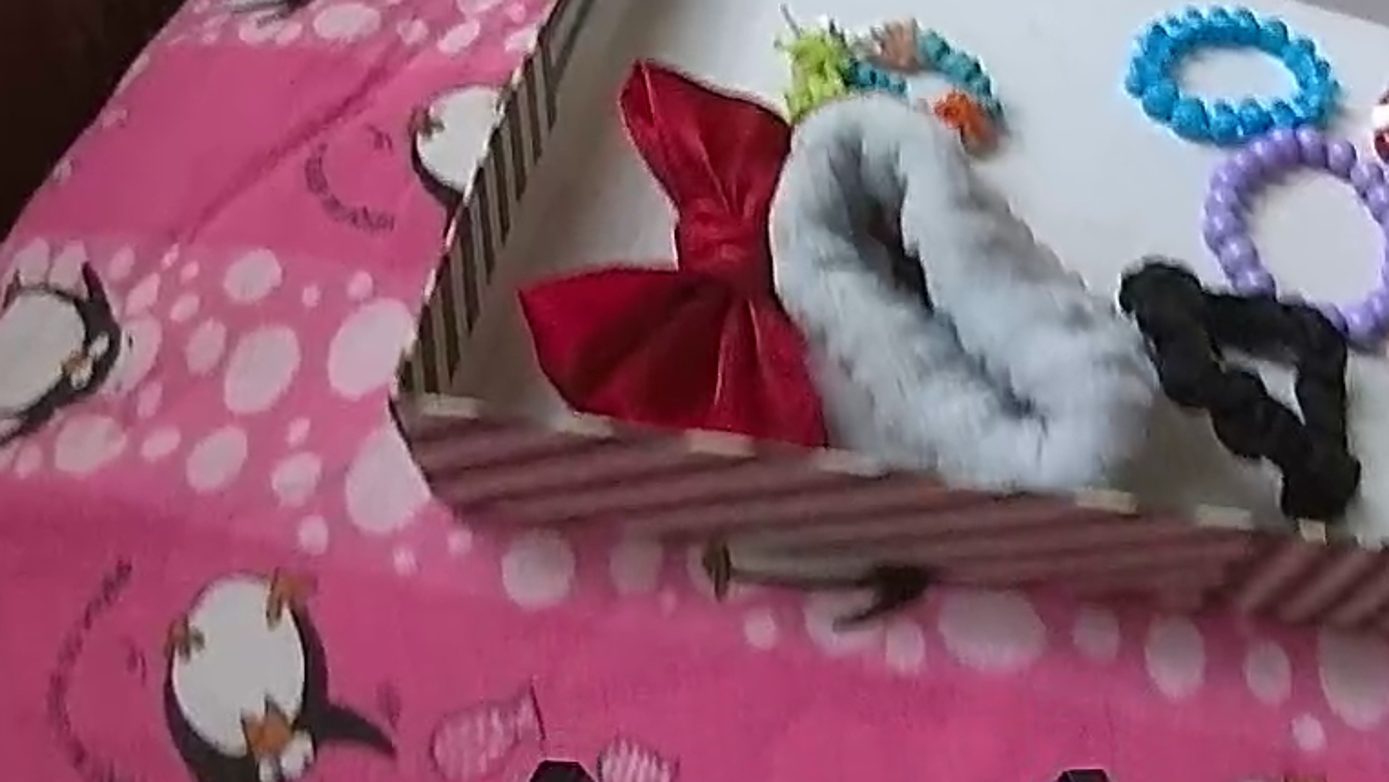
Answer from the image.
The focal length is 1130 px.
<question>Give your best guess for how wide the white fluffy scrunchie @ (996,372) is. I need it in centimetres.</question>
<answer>4.8</answer>
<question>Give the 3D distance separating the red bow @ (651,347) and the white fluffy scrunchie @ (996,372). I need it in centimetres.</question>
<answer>6.5</answer>
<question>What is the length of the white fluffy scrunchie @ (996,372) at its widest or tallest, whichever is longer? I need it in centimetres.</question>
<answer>7.3</answer>
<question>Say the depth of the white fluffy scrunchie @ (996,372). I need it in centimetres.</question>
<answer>18.1</answer>
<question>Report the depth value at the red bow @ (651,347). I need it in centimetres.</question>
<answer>20.5</answer>
